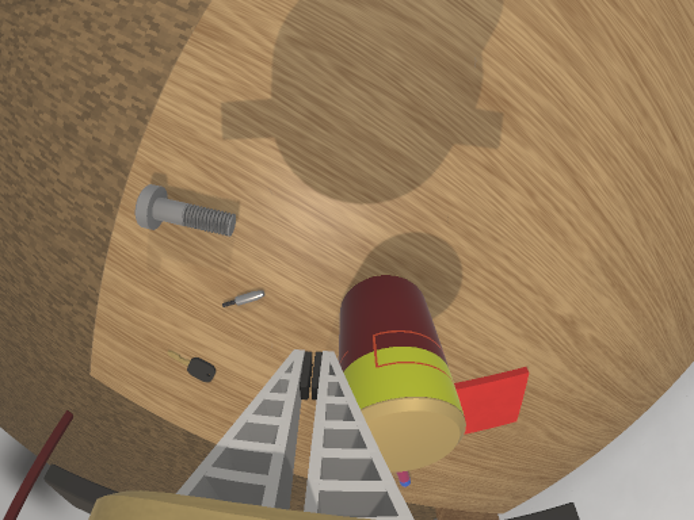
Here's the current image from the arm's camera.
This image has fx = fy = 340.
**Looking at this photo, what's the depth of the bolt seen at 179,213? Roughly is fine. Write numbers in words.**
twenty centimetres

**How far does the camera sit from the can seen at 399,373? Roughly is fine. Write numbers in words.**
fifteen centimetres

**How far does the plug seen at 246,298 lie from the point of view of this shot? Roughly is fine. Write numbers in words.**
twenty-five centimetres

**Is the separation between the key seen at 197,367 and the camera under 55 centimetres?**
yes

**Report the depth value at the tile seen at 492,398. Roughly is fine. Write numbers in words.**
thirty centimetres

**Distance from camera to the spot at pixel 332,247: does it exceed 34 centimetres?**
no

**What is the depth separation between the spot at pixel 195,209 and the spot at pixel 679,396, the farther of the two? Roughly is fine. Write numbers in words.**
eleven centimetres

